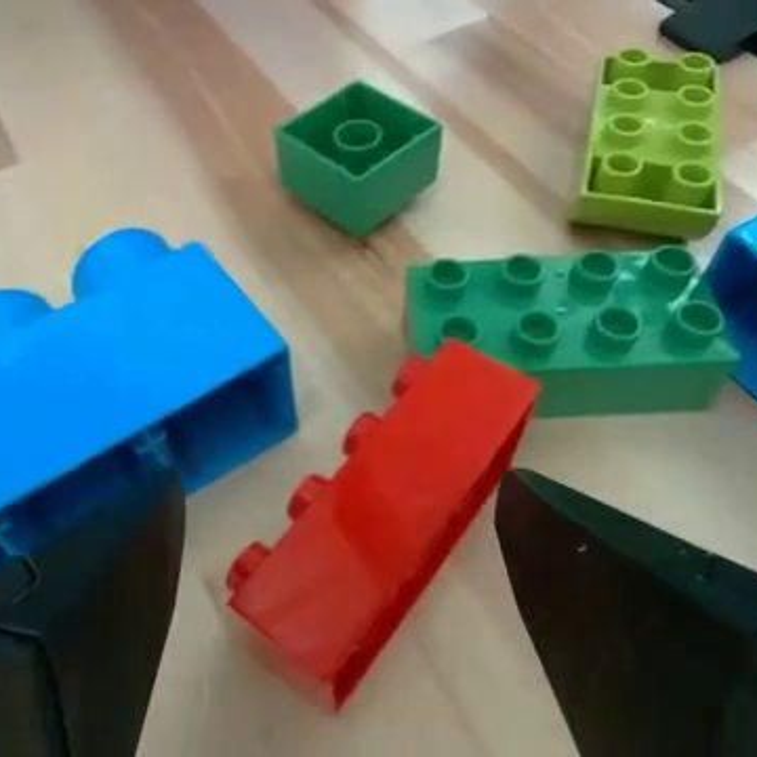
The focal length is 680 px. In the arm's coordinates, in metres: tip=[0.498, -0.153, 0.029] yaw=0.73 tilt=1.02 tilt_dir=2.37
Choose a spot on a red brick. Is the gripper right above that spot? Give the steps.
Red brick: pixel (377, 524)
Going straight down, the gripper lands at: (350, 519)
Offset right in the picture ≈ 0.004 m
Offset up in the picture ≈ -0.001 m
Picture right, in the arm's axes = (cos(yaw), sin(yaw)) = (cos(0.73), sin(0.73)) = (0.745, 0.667)
Picture up, in the arm's axes = (-sin(yaw), cos(yaw)) = (-0.667, 0.745)
Move = offset right · picture right + offset up · picture up = 0.004 · (0.745, 0.667) + (-0.001) · (-0.667, 0.745) = (0.004, 0.002) m
Target = tip + move = (0.498, -0.153) + (0.004, 0.002) = (0.502, -0.151) m
Length of the move = √(0.004² + 0.002²) = 0.004 m
Lined up (within 0.02 m)? 0.004 < 0.02, so yes
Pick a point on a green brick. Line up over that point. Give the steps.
Green brick: pixel (566, 326)
Going straight down, the gripper lands at: (350, 519)
Offset right in the picture ≈ 0.048 m
Offset up in the picture ≈ 0.044 m
Picture right, in the arm's axes = (cos(yaw), sin(yaw)) = (cos(0.73), sin(0.73)) = (0.745, 0.667)
Picture up, in the arm's axes = (-sin(yaw), cos(yaw)) = (-0.667, 0.745)
Move = offset right · picture right + offset up · picture up = 0.048 · (0.745, 0.667) + 0.044 · (-0.667, 0.745) = (0.006, 0.065) m
Target = tip + move = (0.498, -0.153) + (0.006, 0.065) = (0.504, -0.088) m
Length of the move = √(0.006² + 0.065²) = 0.065 m
Lined up before the move (within 0.02 m)? 0.065 ≥ 0.02, so no
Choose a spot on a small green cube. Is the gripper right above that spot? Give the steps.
Small green cube: pixel (358, 154)
Going straight down, the gripper lands at: (350, 519)
Offset right in the picture ≈ 0.009 m
Offset up in the picture ≈ 0.107 m
Picture right, in the arm's axes = (cos(yaw), sin(yaw)) = (cos(0.73), sin(0.73)) = (0.745, 0.667)
Picture up, in the arm's axes = (-sin(yaw), cos(yaw)) = (-0.667, 0.745)
Move = offset right · picture right + offset up · picture up = 0.009 · (0.745, 0.667) + 0.107 · (-0.667, 0.745) = (-0.065, 0.086) m
Target = tip + move = (0.498, -0.153) + (-0.065, 0.086) = (0.433, -0.067) m
Length of the move = √((-0.065)² + 0.086²) = 0.108 m
Lined up (within 0.02 m)? 0.108 ≥ 0.02, so no
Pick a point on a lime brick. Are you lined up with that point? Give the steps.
Lime brick: pixel (652, 137)
Going straight down, the gripper lands at: (350, 519)
Offset right in the picture ≈ 0.085 m
Offset up in the picture ≈ 0.107 m
Picture right, in the arm's axes = (cos(yaw), sin(yaw)) = (cos(0.73), sin(0.73)) = (0.745, 0.667)
Picture up, in the arm's axes = (-sin(yaw), cos(yaw)) = (-0.667, 0.745)
Move = offset right · picture right + offset up · picture up = 0.085 · (0.745, 0.667) + 0.107 · (-0.667, 0.745) = (-0.008, 0.136) m
Target = tip + move = (0.498, -0.153) + (-0.008, 0.136) = (0.490, -0.017) m
Length of the move = √((-0.008)² + 0.136²) = 0.136 m
Lined up (within 0.02 m)? 0.136 ≥ 0.02, so no
